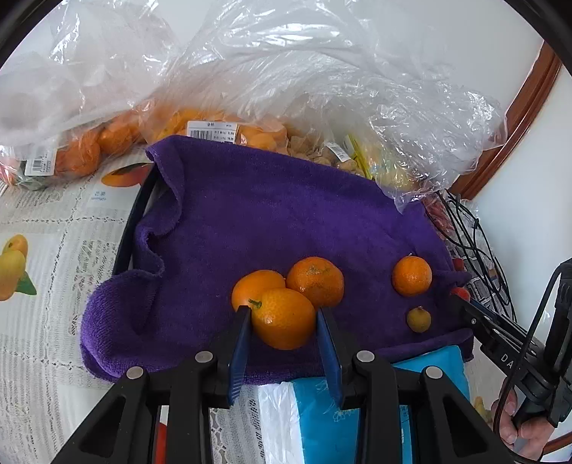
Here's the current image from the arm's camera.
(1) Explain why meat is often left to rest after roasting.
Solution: Resting helps the meat keep its juices when it is carved.
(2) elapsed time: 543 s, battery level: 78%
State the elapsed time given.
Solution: The elapsed time is 543 s.
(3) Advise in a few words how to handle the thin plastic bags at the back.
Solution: Lift gently, avoiding tears.
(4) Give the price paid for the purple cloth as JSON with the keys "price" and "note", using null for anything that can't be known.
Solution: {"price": null, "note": "The photo can't show what the cloth cost."}
(5) How far is the purple towel located at (x=272, y=217) from me, looking through this camera? No need to be exact. Reply in plain English.
Solution: Close to 22 cm.
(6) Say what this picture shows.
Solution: A dark gripper holds an orange fruit over a container lined with purple cloth, with more fruit inside it and clear plastic bags of produce behind.
